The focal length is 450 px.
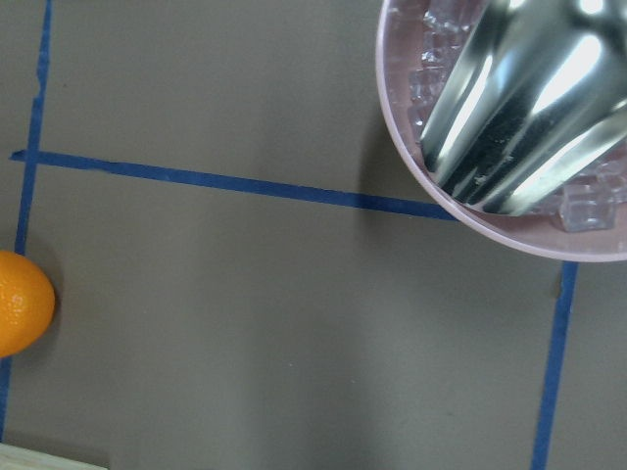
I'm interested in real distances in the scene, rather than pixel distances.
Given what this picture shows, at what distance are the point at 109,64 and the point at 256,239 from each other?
176mm

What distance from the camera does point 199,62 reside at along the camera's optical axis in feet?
1.11

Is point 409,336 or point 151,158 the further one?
point 151,158

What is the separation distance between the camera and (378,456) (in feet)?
1.07

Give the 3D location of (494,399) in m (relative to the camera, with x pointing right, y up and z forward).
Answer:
(0.125, -0.116, 0.316)

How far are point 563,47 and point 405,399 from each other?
24.1 centimetres

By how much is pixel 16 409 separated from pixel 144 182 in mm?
212

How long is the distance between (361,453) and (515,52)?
28.0cm

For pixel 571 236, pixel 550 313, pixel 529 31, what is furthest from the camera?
pixel 550 313

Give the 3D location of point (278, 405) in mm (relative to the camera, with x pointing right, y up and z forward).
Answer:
(-27, -128, 335)

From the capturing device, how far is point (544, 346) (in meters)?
0.31

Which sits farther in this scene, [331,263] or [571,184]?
[331,263]

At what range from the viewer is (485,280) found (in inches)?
12.40

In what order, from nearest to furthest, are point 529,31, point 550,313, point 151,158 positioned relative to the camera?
point 529,31 → point 550,313 → point 151,158

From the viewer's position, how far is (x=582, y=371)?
30.8 centimetres

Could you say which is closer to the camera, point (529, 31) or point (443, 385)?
point (529, 31)

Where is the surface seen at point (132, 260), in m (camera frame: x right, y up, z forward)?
(-0.139, -0.021, 0.347)

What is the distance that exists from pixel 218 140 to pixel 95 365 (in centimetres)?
20.0

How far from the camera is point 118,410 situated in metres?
0.35

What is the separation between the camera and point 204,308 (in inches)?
13.43

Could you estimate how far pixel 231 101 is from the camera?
0.34 m

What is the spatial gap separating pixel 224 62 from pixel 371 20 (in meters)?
0.11

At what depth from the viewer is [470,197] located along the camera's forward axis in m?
0.26
